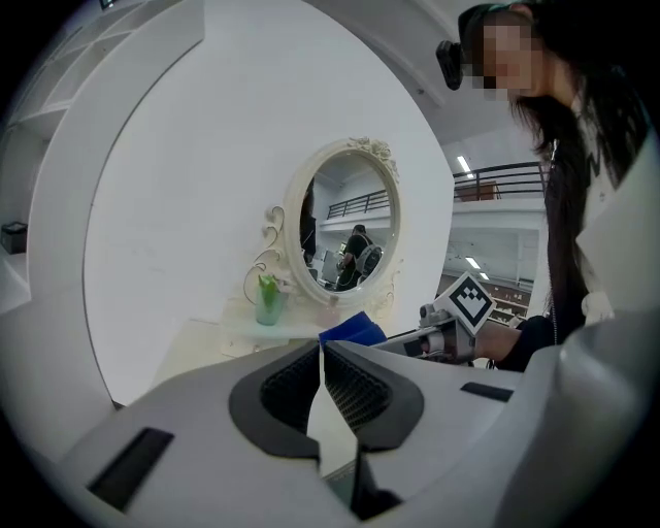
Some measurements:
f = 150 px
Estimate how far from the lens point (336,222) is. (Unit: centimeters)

~57 cm.

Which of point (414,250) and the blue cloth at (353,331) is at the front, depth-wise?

The blue cloth at (353,331).

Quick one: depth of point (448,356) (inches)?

~6 in.

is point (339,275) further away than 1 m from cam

No.

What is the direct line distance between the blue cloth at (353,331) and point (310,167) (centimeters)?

~48 cm.

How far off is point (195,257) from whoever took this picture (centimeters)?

~39 cm.

